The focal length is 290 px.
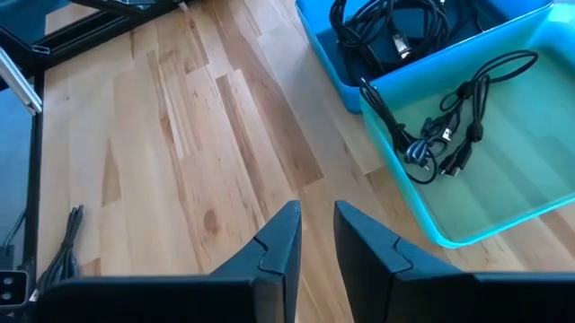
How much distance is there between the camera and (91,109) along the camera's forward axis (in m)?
0.502

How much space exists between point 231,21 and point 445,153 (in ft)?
1.380

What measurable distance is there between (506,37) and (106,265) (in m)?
0.560

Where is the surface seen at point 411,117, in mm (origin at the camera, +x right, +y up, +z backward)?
(150, 56, -366)

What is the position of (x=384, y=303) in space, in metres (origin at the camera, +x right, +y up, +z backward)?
(0.020, -0.031, -0.064)

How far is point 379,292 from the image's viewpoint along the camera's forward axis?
0.066m

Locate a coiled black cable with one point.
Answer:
(446, 130)

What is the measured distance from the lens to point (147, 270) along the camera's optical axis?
1.181ft

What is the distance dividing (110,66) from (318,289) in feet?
1.756

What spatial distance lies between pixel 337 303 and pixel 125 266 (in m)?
0.269

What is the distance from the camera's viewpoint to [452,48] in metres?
0.319

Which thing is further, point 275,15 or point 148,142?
point 275,15

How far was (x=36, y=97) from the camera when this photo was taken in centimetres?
53.1

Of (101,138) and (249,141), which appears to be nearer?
(249,141)

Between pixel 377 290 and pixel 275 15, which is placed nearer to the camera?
pixel 377 290

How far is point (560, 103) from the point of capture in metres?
0.336

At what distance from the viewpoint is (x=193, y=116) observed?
447 millimetres

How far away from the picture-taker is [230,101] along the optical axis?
44.4cm
